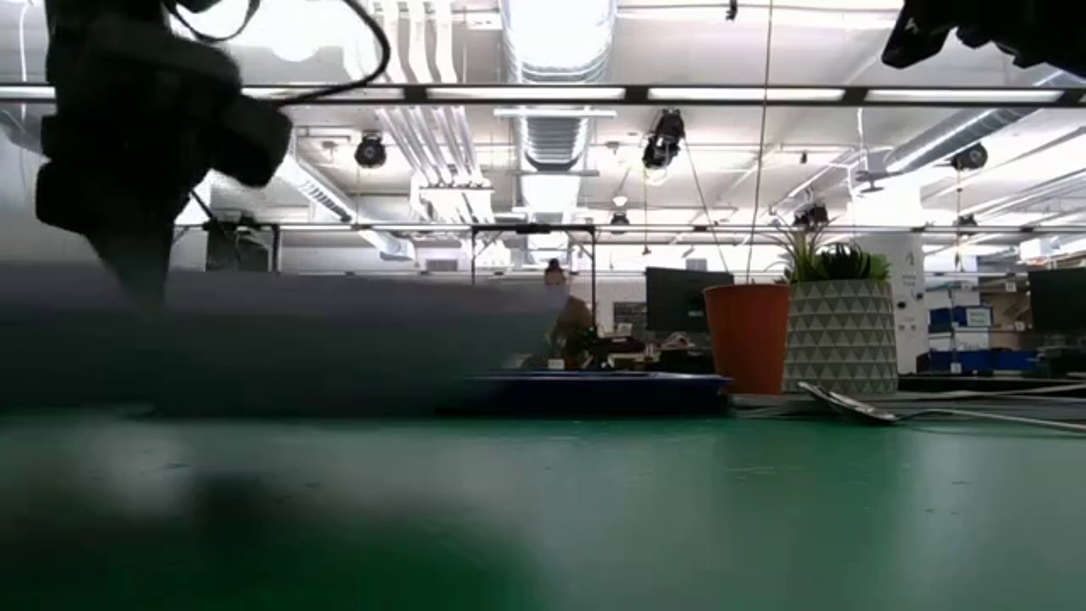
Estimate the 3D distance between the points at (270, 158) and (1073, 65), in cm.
53.8
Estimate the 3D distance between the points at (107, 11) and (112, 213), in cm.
9.3
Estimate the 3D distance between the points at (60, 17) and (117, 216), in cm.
10.2
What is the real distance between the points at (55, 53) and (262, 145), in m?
0.100
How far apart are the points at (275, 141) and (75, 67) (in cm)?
11.0
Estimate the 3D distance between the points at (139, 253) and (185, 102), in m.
0.086
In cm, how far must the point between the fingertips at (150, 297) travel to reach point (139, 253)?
2.3
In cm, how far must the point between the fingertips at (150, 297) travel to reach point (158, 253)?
2.3
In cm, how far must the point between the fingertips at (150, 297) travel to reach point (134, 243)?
2.8
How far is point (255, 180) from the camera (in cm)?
36.2
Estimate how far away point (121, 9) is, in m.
0.225
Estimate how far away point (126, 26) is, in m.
0.224
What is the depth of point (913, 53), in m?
0.432
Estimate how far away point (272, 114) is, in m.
0.336
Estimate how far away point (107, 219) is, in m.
0.267
